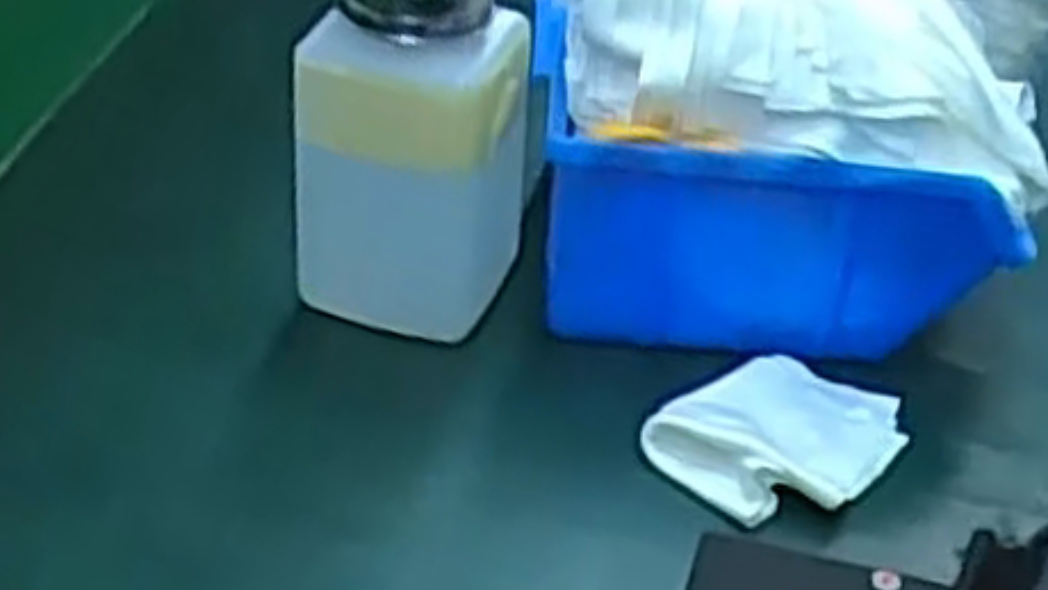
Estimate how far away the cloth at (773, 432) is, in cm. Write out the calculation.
Edges: (639, 442), (908, 442)
Actual span: about 7.2 cm
Apparent span = 908 - 639 = 269 px
Focal length: about 1630 px
Distance = focal length * actual span / apparent span = 1630 * 7.2 / 269 = 43.6 cm
